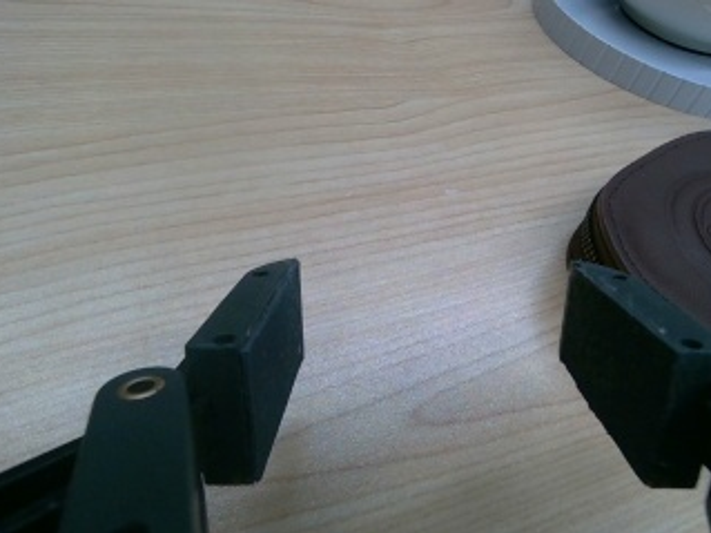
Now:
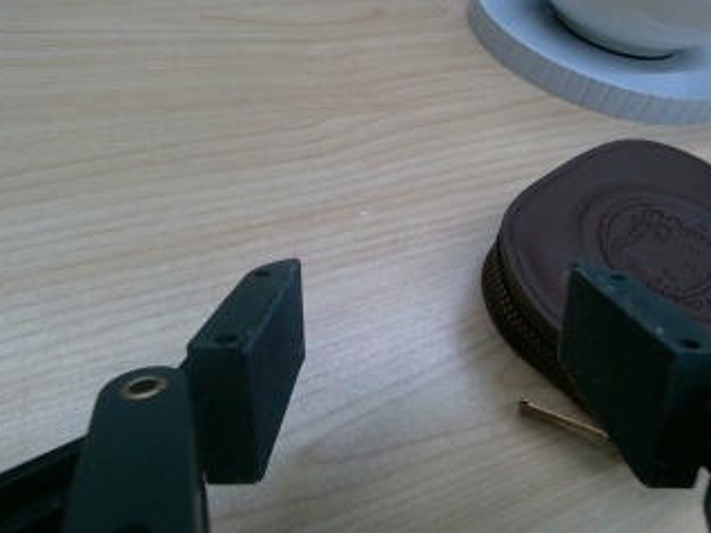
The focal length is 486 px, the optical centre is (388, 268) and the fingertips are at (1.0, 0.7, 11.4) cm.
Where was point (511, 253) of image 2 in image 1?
[611, 230]
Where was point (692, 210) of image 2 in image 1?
out of view
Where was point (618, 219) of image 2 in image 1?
[710, 205]
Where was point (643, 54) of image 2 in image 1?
out of view
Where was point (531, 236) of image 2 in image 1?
[627, 216]
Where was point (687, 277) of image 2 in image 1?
out of view
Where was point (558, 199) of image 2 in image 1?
[650, 184]
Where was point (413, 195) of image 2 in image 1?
[495, 176]
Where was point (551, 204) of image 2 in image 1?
[643, 187]
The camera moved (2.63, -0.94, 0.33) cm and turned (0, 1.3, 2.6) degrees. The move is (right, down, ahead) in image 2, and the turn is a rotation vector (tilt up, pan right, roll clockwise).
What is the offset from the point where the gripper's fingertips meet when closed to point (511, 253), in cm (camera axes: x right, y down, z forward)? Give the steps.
Same point in image 1: (611, 230)
Lens distortion: small
Corrected for the turn = (611, 230) rotated by (0, -1.3, -2.6) degrees = (596, 221)
Shift in x = 596 - 511 = 85 px
Pixels from centre = 596 - 388 = 208 px
Depth = (focal length * move right - pixels from centre * move ahead) / shift = (486 * 2.63 - 208 * 0.33) / 85 = (1278.18 - 68.64) / 85 = 1209.54 / 85 = 14.2 cm
Right of the camera = (x - centre x) * depth / focal length = (511 - 388) * 14.2 / 486 = 3.6 cm
Down from the camera = (y - centre y) * depth / focal length = (253 - 268) * 14.2 / 486 = -0.4 cm
Offset = (right, down, depth) - fingertips = (3.6, -0.4, 14.2) - (1.0, 0.7, 11.4) = (2.6, -1.1, 2.8) cm
Between the fingers? no
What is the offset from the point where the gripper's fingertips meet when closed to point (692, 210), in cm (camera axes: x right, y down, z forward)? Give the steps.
Same point in image 1: out of view, so can't triangulate
Estimated depth ~ 16.0 cm
Right of the camera = (x - centre x) * depth / focal length = (692 - 388) * 16.0 / 486 = 10.0 cm
Down from the camera = (y - centre y) * depth / focal length = (210 - 268) * 16.0 / 486 = -1.9 cm
Offset = (right, down, depth) - fingertips = (10.0, -1.9, 16.0) - (1.0, 0.7, 11.4) = (9.0, -2.6, 4.6) cm
Between the fingers? no
